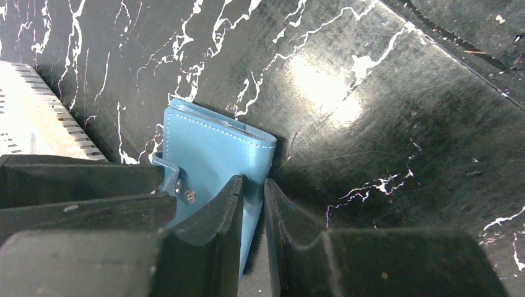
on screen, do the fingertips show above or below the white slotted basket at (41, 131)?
Below.

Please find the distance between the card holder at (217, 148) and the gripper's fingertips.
28 mm.

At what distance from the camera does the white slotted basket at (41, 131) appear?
244 mm.

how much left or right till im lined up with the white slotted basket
Left: 197 mm.

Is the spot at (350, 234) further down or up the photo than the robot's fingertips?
Down.

